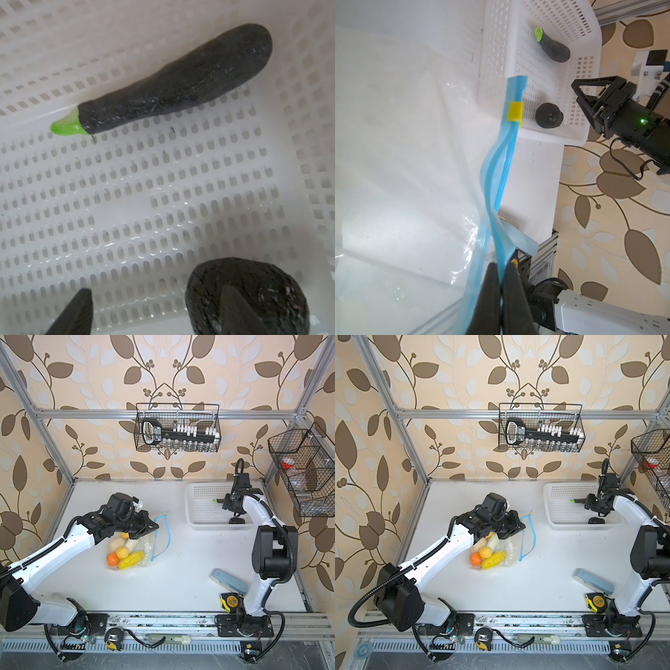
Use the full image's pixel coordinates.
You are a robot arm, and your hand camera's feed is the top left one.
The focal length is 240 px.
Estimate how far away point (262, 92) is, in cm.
19.2
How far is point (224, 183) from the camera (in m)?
0.20
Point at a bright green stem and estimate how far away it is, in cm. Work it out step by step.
Location: (70, 125)
Opposite edges: (52, 132), (79, 121)
Size in pixels = sqrt((79 - 52)^2 + (132 - 121)^2) = 29 px
Real size: about 2.2 cm
Distance = focal length * real size / size in pixels = 240 * 2.2 / 29 = 18.2 cm
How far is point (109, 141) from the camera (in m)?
0.21
